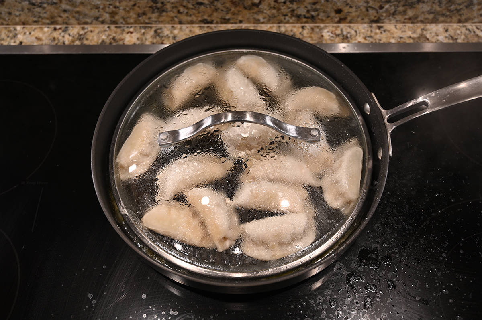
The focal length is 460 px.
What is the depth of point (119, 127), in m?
0.53
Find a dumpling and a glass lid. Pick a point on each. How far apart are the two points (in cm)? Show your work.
Dumpling: at (272, 197), depth ≈ 46.8 cm
Glass lid: at (239, 165), depth ≈ 47.8 cm
Difference in the image plane ≈ 4.8 cm
Depth difference = 47.8 − 46.8 = 1.0 cm
Straight-line distance = √(difference in the image plane² + depth difference²) = √(4.8² + 1.0²) = 4.9 cm
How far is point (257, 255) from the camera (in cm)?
45.5
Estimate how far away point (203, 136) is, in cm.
49.1
